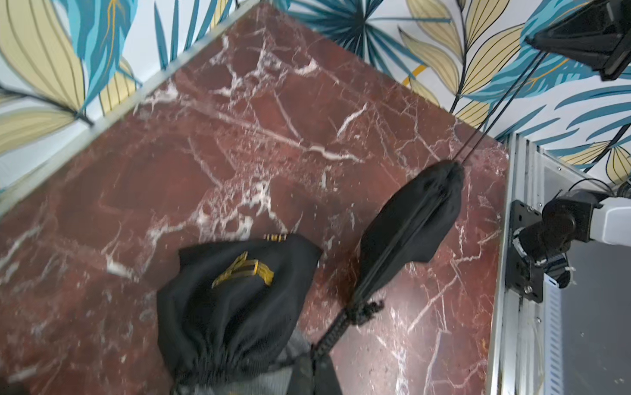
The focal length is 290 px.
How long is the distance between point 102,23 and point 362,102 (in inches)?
18.84

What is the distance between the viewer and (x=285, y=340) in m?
0.286

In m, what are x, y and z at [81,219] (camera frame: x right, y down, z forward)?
(-0.322, 0.029, 0.394)

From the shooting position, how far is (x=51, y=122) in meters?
0.414

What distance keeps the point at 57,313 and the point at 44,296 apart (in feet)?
0.088

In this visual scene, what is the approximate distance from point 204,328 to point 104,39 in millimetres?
435

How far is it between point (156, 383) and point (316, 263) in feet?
0.760

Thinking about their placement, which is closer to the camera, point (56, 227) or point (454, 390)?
point (56, 227)

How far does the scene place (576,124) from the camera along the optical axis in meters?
0.685

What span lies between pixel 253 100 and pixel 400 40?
0.405 m

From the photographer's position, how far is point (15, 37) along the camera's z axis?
33.1 cm

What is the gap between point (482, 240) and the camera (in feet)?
1.877

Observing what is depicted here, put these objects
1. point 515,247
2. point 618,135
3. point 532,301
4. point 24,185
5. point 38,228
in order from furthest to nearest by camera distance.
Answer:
1. point 618,135
2. point 515,247
3. point 532,301
4. point 24,185
5. point 38,228

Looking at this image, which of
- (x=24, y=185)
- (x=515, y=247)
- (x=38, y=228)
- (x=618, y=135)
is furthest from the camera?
(x=618, y=135)

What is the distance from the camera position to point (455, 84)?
73.6 cm

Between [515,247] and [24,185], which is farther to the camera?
[515,247]

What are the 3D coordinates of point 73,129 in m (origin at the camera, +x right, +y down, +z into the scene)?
(-0.379, -0.099, 0.451)

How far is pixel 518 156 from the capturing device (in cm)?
71.9

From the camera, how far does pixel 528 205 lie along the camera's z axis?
647 mm

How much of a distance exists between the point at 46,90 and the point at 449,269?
2.192 ft

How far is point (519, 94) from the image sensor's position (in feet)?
2.260

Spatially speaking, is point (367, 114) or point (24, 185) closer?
point (24, 185)

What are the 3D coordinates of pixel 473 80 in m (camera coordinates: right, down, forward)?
(0.383, -0.266, 0.710)
